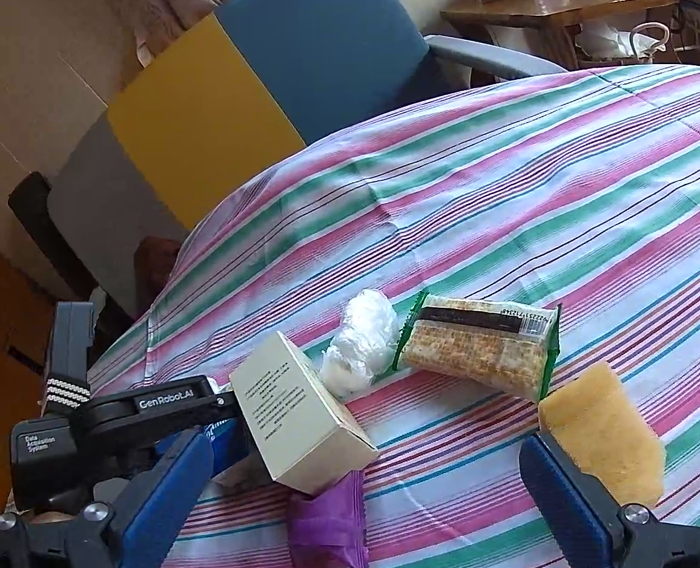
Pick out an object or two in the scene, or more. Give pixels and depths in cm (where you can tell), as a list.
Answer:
- wooden side table [562,6]
- purple pouch [329,524]: 16.3 cm
- cream box [299,415]: 19.6 cm
- cracker packet [481,345]: 19.6 cm
- yellow sponge [602,436]: 10.7 cm

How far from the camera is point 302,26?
0.693 meters

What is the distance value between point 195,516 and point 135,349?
304 millimetres

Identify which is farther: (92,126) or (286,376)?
(92,126)

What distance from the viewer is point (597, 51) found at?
60.9 centimetres

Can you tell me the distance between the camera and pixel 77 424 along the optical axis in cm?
13.4

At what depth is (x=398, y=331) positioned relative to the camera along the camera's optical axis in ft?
0.820

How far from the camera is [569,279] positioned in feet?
0.713

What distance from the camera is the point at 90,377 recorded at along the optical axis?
0.514 m

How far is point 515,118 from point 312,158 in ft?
0.748

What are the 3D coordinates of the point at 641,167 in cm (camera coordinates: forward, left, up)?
(23.6, -24.5, 10.8)

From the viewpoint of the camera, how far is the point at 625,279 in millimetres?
194

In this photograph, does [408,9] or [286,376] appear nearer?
[286,376]

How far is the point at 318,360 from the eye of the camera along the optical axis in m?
0.286

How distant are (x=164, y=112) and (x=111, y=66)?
1.293 feet

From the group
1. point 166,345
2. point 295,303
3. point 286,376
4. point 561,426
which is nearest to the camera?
point 561,426

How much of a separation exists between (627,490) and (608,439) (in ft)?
0.072

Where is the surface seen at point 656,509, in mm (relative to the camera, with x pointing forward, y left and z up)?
(106, -146, -102)
